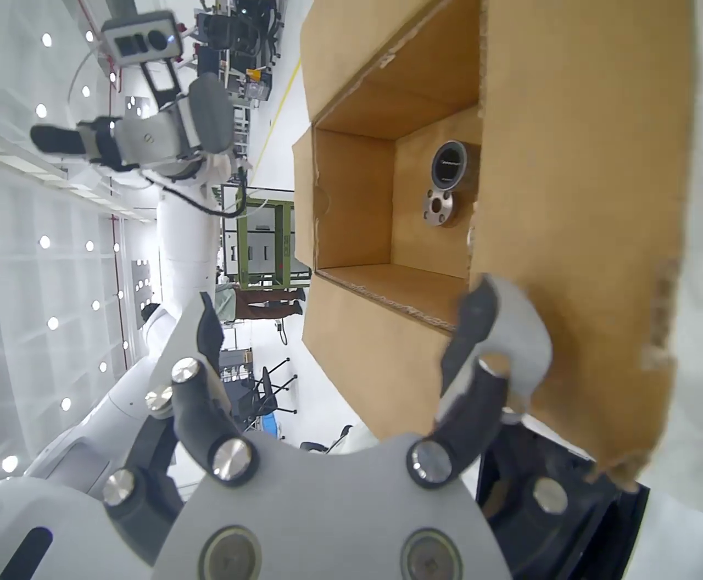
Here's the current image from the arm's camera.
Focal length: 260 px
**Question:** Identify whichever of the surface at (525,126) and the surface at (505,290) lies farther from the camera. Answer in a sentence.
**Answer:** In terms of distance to the camera, between the surface at (525,126) and the surface at (505,290) the larger belongs to the surface at (525,126).

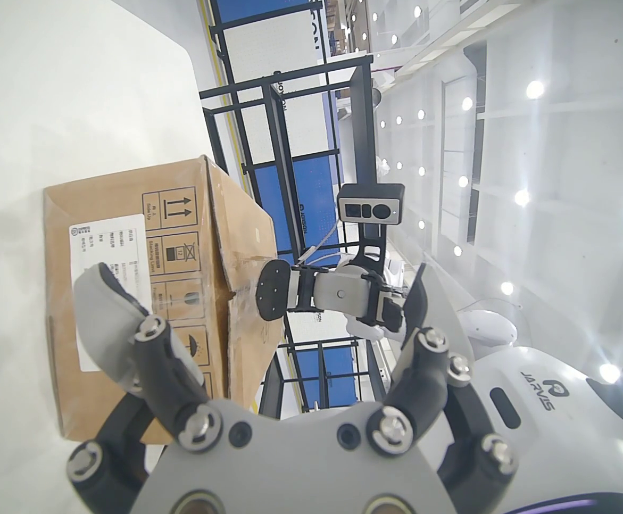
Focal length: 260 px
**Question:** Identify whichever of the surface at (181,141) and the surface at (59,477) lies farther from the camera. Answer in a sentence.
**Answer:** In terms of distance to the camera, between the surface at (181,141) and the surface at (59,477) the larger belongs to the surface at (181,141).

